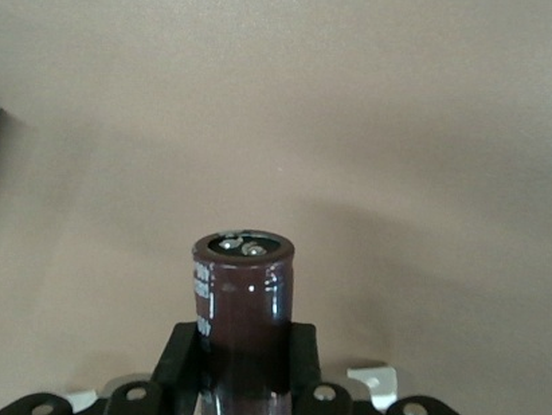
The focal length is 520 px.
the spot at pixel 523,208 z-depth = 0.253 meters
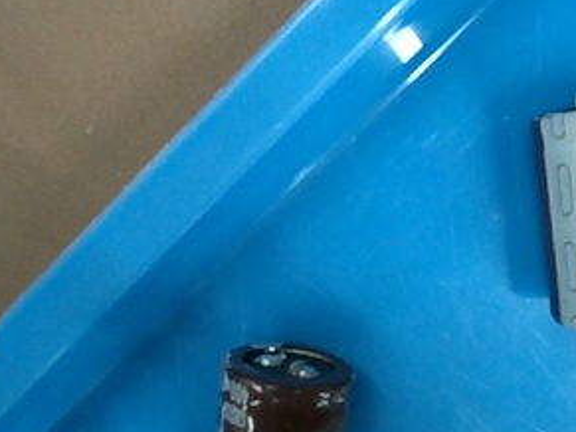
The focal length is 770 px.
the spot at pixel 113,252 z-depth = 0.155 meters
